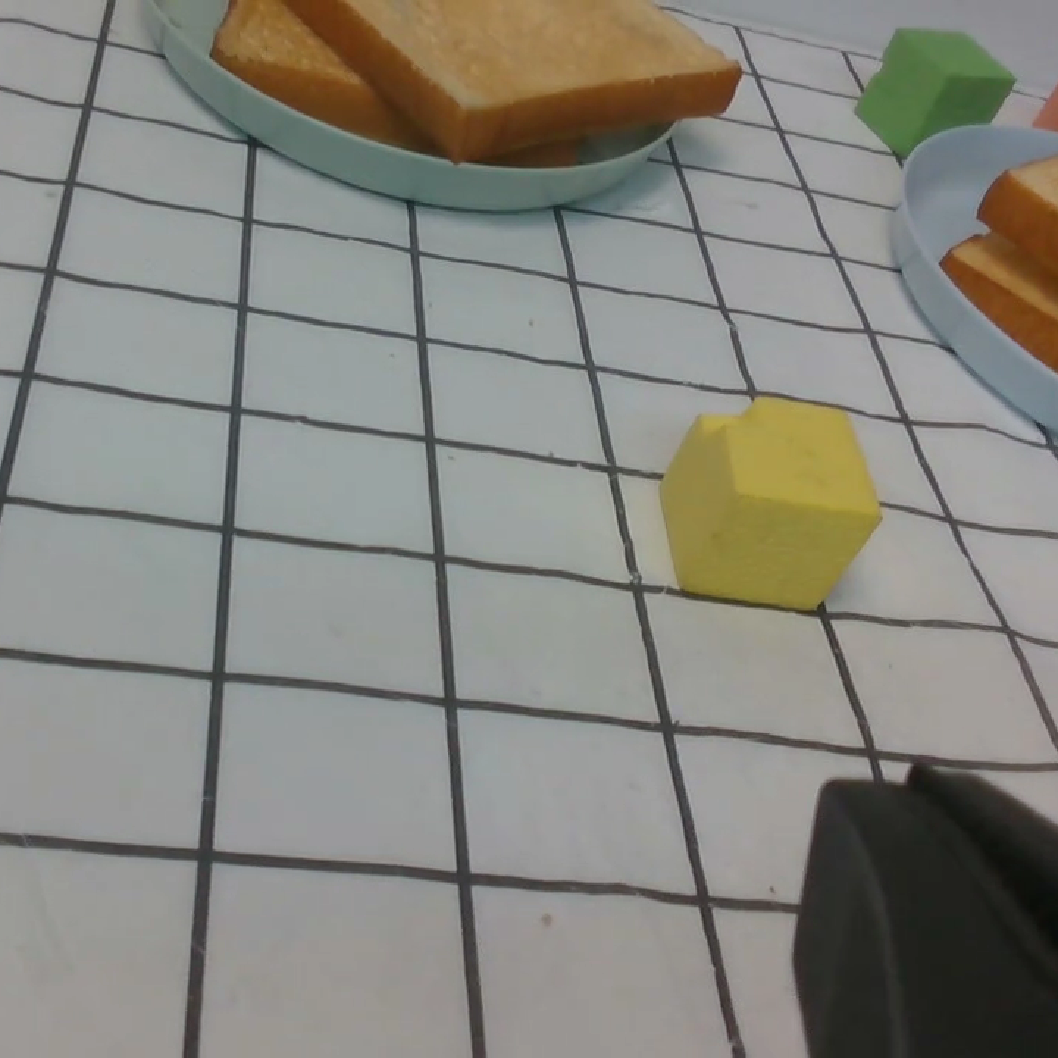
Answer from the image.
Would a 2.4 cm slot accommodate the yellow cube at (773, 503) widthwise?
No

